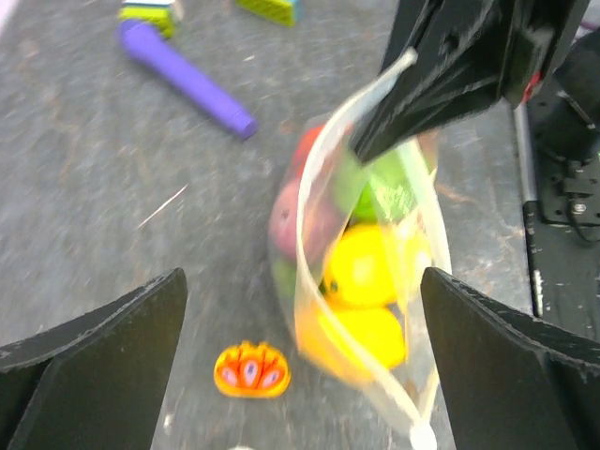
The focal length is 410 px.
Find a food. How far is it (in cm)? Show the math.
Pixel: (367, 271)
Edges: (374, 306), (380, 226)
Span in pixels = sqrt((380 - 374)**2 + (306 - 226)**2) = 80 px
Real span ~ 5.5 cm
Distance = focal length * real span / span in pixels = 410 * 5.5 / 80 = 28.2 cm
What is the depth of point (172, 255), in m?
0.428
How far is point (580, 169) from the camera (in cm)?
43.0
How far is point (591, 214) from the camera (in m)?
0.411
